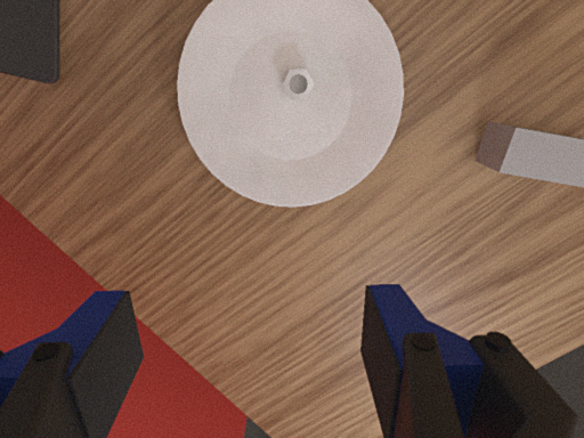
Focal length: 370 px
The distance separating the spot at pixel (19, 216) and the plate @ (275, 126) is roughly 21.9 inches.
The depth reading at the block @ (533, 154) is 12.8 inches.
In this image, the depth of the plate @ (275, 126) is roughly 14.5 inches.
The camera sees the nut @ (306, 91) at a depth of 13.5 inches.
